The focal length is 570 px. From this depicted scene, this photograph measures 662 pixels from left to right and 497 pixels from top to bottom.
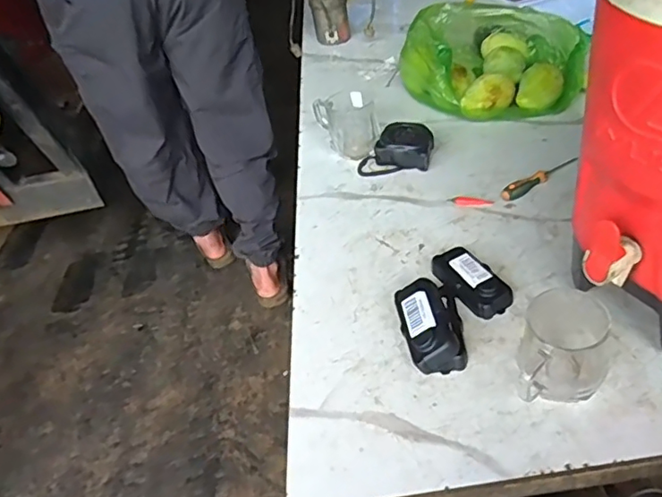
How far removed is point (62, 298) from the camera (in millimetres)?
1672

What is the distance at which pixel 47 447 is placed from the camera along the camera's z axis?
1.32m

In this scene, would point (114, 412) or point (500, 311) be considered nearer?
point (500, 311)

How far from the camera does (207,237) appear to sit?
1644mm

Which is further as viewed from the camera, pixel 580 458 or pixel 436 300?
pixel 436 300

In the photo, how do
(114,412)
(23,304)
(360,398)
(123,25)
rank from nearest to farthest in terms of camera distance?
(360,398), (123,25), (114,412), (23,304)

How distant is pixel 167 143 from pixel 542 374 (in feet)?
3.70

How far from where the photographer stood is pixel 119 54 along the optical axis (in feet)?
3.72

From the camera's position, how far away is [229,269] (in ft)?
5.49

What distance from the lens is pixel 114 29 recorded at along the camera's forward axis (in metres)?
1.09

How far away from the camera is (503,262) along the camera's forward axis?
2.198ft

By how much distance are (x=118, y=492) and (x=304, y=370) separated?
2.651ft

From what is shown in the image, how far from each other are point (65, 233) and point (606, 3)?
6.063 ft

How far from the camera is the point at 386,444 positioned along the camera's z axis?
0.52 meters

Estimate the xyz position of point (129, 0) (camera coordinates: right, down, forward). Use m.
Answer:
(-0.353, -0.441, 1.059)

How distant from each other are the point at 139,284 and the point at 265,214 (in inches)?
19.67

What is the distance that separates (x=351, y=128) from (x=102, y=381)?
0.94m

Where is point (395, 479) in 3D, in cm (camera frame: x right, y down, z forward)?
(5.8, 20.4, 49.7)

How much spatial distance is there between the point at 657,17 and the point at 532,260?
351 mm

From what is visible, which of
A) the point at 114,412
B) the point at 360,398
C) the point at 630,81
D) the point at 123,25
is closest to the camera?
the point at 630,81

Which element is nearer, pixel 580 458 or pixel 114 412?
pixel 580 458

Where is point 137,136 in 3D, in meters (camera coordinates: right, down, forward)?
(-0.427, -0.250, 1.331)

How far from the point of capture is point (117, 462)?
4.131 feet
